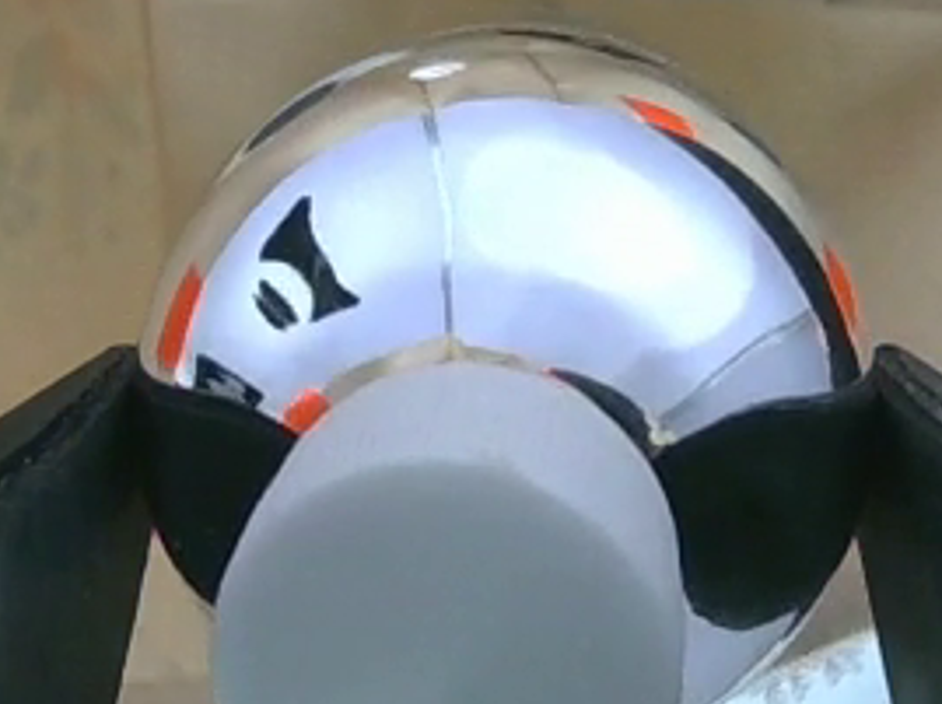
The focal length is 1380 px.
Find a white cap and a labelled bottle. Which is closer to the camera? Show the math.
White cap: at (449, 614), depth ≈ 8.6 cm
Labelled bottle: at (495, 267), depth ≈ 11.7 cm
Compare the depths: 8.6 < 11.7
Closer: white cap
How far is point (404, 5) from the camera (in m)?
0.353
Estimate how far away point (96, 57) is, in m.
0.336
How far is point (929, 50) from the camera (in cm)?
25.6
